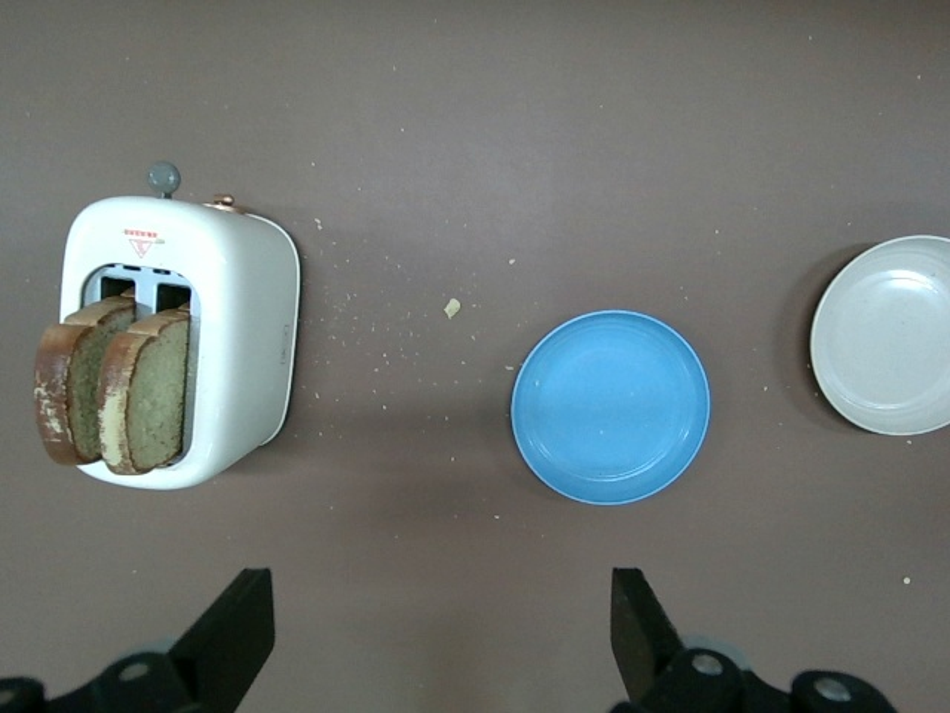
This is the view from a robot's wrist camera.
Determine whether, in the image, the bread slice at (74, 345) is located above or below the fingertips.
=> above
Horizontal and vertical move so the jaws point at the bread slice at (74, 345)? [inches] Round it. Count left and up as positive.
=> +10, +2
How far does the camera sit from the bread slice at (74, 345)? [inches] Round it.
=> 14
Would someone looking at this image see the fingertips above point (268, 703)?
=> yes
